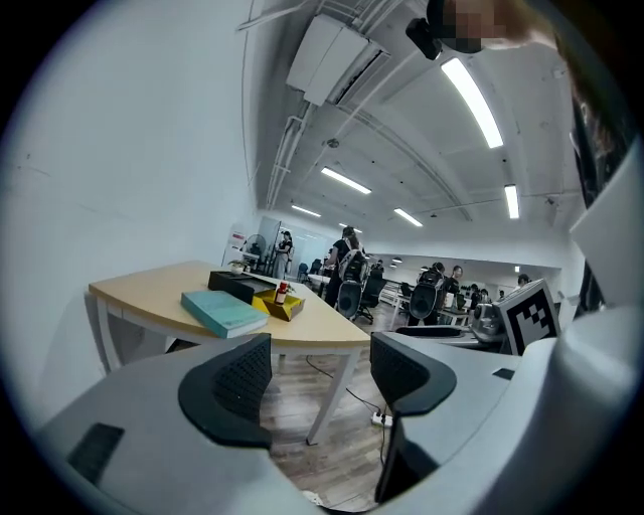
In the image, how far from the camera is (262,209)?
5633mm

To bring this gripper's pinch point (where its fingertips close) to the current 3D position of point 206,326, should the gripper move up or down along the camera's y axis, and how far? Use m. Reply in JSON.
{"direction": "down", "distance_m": 0.128}

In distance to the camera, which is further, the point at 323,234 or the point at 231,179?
the point at 323,234

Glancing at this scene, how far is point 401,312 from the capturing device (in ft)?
15.88

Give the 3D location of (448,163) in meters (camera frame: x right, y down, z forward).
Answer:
(2.541, -1.916, 2.250)

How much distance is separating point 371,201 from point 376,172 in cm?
167.7

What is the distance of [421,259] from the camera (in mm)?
5099

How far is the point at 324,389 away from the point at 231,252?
2.40 meters

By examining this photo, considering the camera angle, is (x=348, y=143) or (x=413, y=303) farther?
(x=348, y=143)

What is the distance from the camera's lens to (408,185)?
3691mm

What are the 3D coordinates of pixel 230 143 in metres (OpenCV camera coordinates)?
(-0.890, -1.120, 1.140)

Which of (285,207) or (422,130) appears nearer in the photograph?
(422,130)

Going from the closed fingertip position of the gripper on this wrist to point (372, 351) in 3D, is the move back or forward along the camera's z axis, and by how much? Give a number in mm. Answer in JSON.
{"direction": "back", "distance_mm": 21}

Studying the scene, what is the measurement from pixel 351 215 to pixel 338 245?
4.54 metres

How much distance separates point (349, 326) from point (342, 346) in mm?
164

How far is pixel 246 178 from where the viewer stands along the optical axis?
231.6 cm

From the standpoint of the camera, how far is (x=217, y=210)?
1484 millimetres

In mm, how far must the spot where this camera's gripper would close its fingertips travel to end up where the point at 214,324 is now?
361

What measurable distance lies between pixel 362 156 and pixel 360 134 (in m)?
0.70

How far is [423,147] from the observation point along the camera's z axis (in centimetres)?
216.6

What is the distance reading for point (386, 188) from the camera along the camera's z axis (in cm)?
422.1

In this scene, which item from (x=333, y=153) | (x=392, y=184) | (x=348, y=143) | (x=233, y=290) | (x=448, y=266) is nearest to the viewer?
(x=233, y=290)

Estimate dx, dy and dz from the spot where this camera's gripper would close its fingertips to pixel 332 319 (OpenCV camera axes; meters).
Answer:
(0.040, 0.240, 0.583)

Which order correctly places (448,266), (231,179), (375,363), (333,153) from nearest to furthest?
(375,363)
(231,179)
(333,153)
(448,266)

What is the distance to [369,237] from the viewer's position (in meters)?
5.97

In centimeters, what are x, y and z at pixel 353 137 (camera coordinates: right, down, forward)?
(66.7, -258.4, 271.3)

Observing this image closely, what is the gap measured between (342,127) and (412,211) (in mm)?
4254
